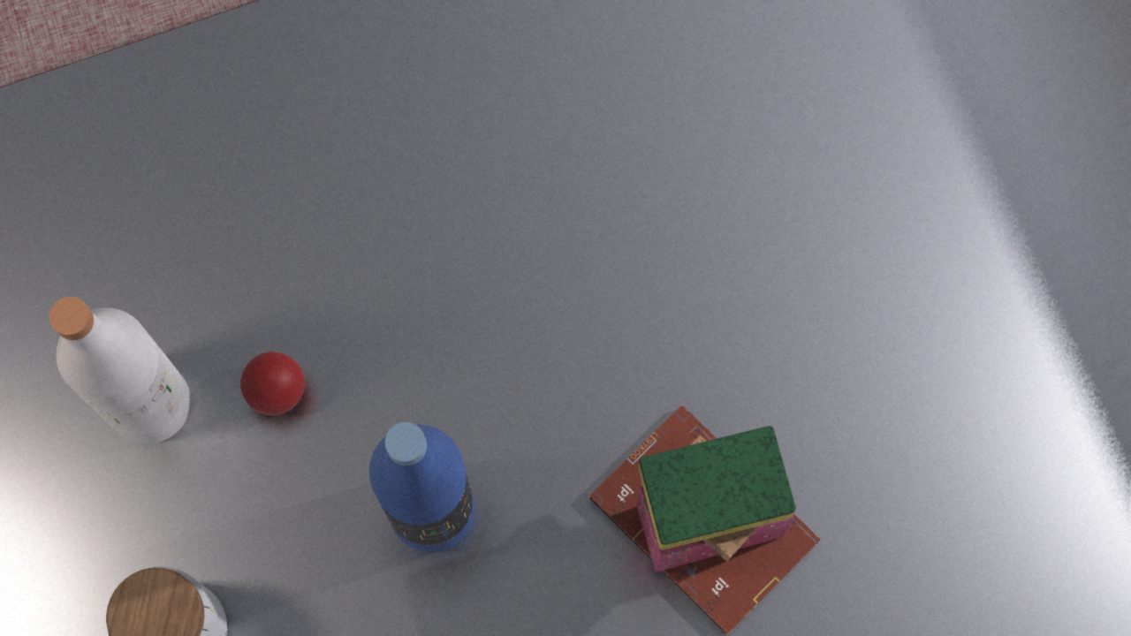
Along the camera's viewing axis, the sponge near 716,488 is 1.64m out.
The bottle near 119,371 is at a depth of 1.63m.
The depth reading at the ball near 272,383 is 1.78m.
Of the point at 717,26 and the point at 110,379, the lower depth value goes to the point at 110,379.
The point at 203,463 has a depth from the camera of 1.82m.
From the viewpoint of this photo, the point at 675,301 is 1.86m away.
